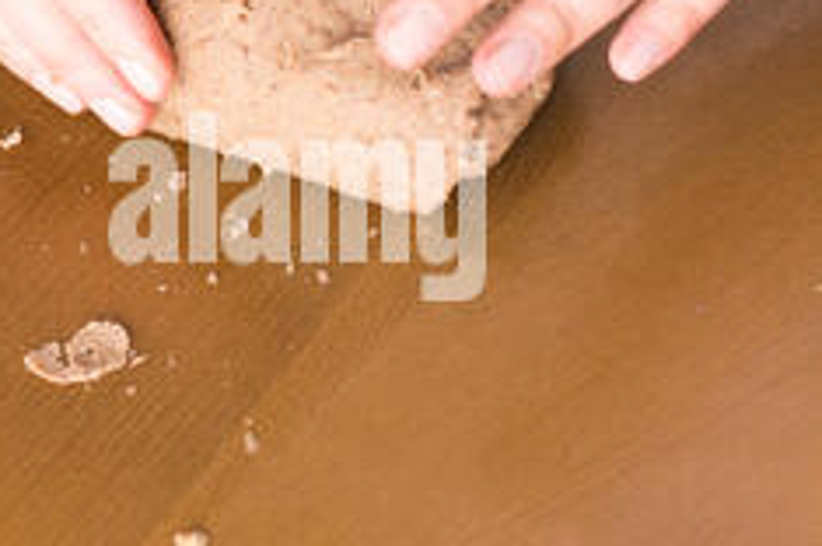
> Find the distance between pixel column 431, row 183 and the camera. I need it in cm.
Approximately 81cm.
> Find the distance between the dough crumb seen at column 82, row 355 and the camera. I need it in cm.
Approximately 79cm.
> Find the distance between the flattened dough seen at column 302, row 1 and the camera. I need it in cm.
Approximately 81cm.
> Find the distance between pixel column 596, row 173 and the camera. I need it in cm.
Approximately 82cm.
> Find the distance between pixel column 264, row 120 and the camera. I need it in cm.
Approximately 81cm.
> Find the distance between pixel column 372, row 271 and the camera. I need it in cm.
Approximately 81cm.
